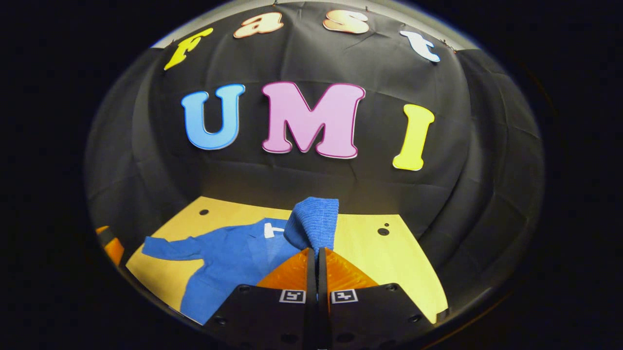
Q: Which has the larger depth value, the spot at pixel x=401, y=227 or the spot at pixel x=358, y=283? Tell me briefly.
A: The spot at pixel x=401, y=227 is deeper.
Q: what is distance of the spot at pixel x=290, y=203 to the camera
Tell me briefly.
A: The depth is 28.4 inches.
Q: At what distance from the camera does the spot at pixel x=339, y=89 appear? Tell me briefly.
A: I'd say 17.9 inches.
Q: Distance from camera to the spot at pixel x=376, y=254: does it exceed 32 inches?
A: No.
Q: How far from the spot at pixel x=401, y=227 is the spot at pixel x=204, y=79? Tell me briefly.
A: The distance is about 45.9 inches.
